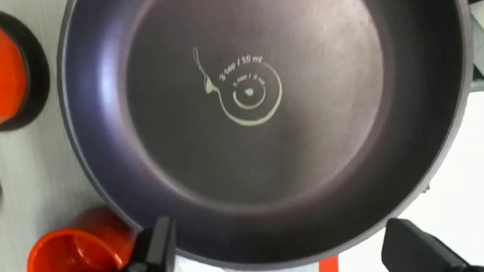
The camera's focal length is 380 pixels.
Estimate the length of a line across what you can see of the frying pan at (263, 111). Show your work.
Real size ≈ 30.0 cm
Opposite edges: (69, 134), (454, 134)
Size in the image = 454 - 69 = 385 px
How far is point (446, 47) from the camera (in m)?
0.281
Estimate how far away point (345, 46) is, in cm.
32.6
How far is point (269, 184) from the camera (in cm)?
36.6
